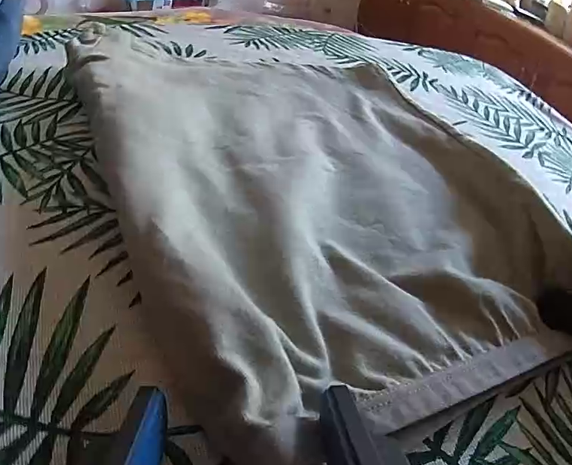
### Find the distance between the grey-green pants at x=293, y=204 and the camera. Report lengths in inches.
about 7.5 in

### What's the straight distance from the grey-green pants at x=293, y=204 over to point x=535, y=16? Report lengths in inches.
about 78.7 in

### Distance of the wooden cabinet at x=555, y=84 relative to point x=489, y=379? Report lengths in inches.
about 62.4 in

### Which object lies further away from the lens, point x=535, y=16 or the wooden cabinet at x=555, y=84?
point x=535, y=16

### Quick check: how far is point x=469, y=59 from point x=158, y=309? Report lengths in inches.
about 20.3 in

### Determine whether point x=466, y=69 is positioned farther from the camera than point x=489, y=379.
yes

